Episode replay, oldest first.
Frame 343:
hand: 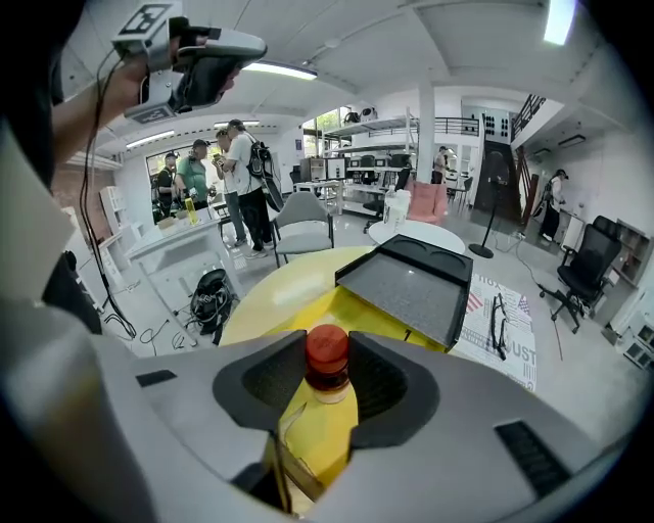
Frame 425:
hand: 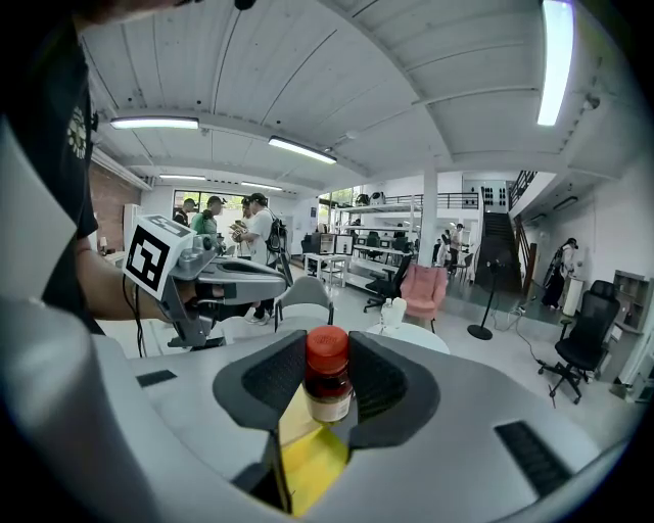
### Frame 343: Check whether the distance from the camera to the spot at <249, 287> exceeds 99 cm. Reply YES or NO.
YES.

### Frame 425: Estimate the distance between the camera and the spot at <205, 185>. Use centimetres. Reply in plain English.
438 cm or so.

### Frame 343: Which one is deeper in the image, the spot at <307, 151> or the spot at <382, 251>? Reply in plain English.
That would be the spot at <307, 151>.

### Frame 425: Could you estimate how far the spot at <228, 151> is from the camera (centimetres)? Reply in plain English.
Close to 259 cm.

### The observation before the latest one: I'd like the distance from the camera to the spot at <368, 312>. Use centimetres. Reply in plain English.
That's 26 cm.

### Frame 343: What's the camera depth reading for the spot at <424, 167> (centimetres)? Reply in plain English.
Approximately 219 cm.

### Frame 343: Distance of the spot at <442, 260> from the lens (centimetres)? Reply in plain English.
The depth is 29 cm.

